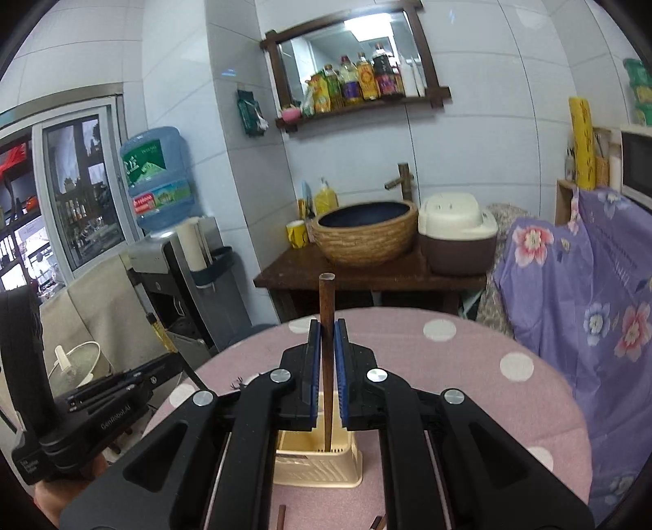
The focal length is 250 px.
From the camera's viewpoint, the farther of the beige holder located at 318,457 and pixel 190,310 is pixel 190,310.
In terms of distance to the camera, between the brown chopstick located at 327,298 and pixel 116,202 the larger belongs to pixel 116,202.
Between pixel 121,214 and pixel 281,417, the object deeper in the scene is pixel 121,214.
Pixel 153,207 appears at a camera distance of 28.3in.
The range from the camera to pixel 120,267 is 31.6in.
Pixel 396,142 has a depth from the camera of 36.8in.
